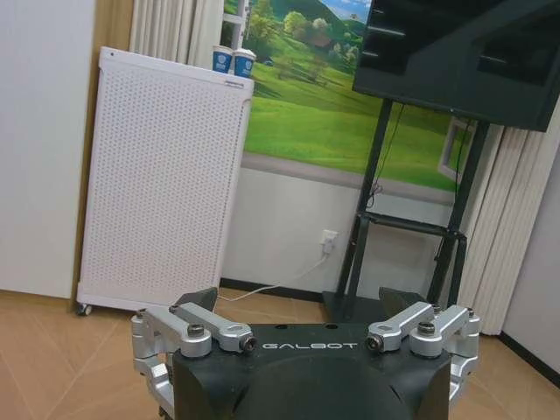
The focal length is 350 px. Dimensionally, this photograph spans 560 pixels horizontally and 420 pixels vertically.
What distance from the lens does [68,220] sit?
1.31m

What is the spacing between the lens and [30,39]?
1.17m

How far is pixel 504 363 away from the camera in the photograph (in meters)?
1.74

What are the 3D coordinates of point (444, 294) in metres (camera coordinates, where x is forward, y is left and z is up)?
(1.933, -0.915, -0.448)

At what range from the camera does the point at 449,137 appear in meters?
1.87

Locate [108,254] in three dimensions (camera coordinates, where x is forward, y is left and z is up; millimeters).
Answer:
(1369, 691, -157)

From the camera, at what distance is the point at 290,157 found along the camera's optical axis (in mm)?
1825

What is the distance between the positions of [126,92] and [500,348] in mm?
2221

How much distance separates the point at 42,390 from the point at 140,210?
0.65 m

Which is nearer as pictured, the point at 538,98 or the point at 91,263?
the point at 91,263

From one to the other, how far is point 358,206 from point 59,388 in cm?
143.1

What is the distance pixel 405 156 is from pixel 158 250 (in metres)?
1.34

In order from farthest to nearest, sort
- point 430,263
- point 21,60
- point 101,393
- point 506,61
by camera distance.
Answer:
point 430,263 > point 506,61 > point 21,60 > point 101,393

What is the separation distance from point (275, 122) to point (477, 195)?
3.699 feet

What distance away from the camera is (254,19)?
1667 mm

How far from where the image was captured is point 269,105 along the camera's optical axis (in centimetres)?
175.9

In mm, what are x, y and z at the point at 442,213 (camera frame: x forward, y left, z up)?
(1959, -917, 10)

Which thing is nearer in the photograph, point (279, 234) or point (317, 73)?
point (317, 73)

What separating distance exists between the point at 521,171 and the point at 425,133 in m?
0.52

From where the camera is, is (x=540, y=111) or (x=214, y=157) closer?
(x=214, y=157)

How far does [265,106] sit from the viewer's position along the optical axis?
1759 millimetres

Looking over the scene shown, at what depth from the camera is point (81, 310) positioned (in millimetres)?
1392

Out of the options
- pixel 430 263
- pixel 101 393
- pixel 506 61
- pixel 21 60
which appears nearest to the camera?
pixel 101 393
